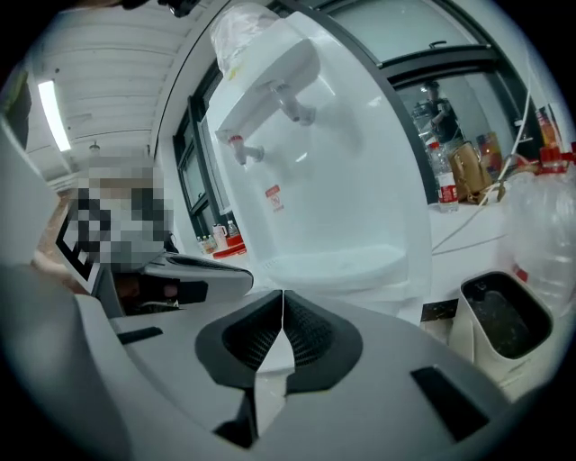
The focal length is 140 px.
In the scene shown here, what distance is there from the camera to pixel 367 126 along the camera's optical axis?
0.114 metres

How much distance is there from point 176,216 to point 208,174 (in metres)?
1.033

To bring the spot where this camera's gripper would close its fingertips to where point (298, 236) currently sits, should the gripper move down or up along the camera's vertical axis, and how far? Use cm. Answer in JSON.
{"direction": "up", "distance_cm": 3.8}

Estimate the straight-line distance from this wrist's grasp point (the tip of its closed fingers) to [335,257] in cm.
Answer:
10.1

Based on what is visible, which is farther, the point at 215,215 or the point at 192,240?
the point at 192,240

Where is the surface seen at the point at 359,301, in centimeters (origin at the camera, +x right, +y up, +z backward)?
(9.4, -9.6, -15.3)

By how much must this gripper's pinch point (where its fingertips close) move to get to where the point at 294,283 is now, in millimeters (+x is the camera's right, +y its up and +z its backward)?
(17, -20, -65)

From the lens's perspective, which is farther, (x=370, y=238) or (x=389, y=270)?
(x=370, y=238)

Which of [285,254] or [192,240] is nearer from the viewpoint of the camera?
[285,254]

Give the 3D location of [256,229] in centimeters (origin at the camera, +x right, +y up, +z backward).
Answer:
(-6.2, -0.3, -26.3)

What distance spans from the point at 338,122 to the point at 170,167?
9.147ft

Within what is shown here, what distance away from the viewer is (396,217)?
0.121m

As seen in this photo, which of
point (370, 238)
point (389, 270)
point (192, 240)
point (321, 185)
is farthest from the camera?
point (192, 240)

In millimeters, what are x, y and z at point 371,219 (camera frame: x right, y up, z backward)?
(99, 10, -147)

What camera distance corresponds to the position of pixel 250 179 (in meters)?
0.248

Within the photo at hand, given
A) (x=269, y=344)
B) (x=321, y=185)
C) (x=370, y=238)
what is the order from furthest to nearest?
1. (x=321, y=185)
2. (x=370, y=238)
3. (x=269, y=344)

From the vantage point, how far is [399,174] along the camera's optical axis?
0.354ft

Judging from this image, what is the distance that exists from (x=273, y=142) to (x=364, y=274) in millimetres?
225

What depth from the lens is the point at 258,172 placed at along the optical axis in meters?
0.234

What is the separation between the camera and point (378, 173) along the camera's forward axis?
12.3cm

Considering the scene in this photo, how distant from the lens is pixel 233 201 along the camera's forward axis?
262 millimetres

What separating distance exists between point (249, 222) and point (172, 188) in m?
2.455

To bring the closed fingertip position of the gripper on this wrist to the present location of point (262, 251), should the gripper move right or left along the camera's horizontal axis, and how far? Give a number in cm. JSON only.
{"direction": "left", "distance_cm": 4.3}

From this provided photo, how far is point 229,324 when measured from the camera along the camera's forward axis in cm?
5.6

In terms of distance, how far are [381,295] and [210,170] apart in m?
1.771

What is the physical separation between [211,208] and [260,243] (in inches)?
55.74

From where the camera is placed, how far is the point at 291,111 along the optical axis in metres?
0.137
